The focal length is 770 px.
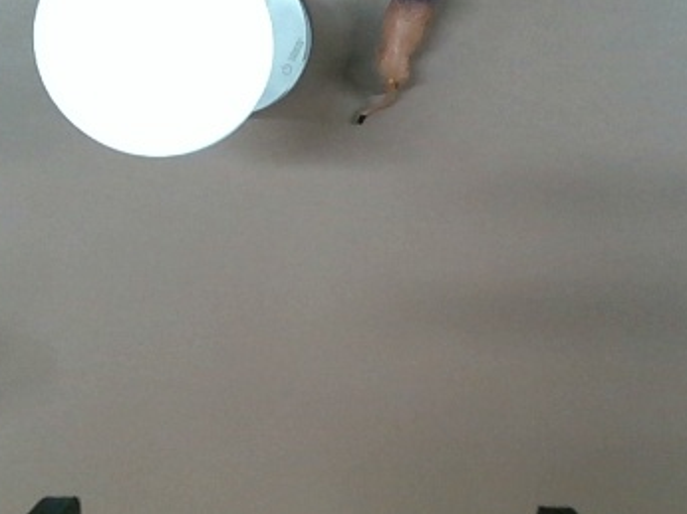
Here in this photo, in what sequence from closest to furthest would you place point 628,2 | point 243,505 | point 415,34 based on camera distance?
point 415,34
point 628,2
point 243,505

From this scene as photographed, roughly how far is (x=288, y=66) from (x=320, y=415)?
11.64 inches

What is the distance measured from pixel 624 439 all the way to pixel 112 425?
1.466ft

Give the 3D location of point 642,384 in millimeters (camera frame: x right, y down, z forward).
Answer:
(255, 108, 650)

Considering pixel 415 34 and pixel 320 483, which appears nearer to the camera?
pixel 415 34

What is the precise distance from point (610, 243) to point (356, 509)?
0.32 m

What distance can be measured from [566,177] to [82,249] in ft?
1.31

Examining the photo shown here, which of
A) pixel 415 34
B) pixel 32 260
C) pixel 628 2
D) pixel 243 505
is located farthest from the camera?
pixel 243 505

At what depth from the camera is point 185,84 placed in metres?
0.38

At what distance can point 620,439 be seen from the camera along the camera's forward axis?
0.66 m

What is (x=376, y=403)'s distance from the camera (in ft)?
2.17

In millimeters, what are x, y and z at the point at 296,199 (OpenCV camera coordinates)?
(-37, -47, 625)

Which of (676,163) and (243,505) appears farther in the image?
(243,505)

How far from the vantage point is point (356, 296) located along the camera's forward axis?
25.25 inches

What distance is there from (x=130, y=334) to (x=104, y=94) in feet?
1.04

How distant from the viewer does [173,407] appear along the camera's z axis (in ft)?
2.20

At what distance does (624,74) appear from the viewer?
0.59m

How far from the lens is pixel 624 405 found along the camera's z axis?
65.5cm

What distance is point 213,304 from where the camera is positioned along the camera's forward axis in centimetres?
64.7

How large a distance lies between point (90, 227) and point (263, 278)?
0.485 feet

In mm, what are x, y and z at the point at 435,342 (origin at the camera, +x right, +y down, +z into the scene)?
(78, 72, 648)

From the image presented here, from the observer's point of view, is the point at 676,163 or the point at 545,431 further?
the point at 545,431

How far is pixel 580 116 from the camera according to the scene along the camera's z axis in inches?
23.70
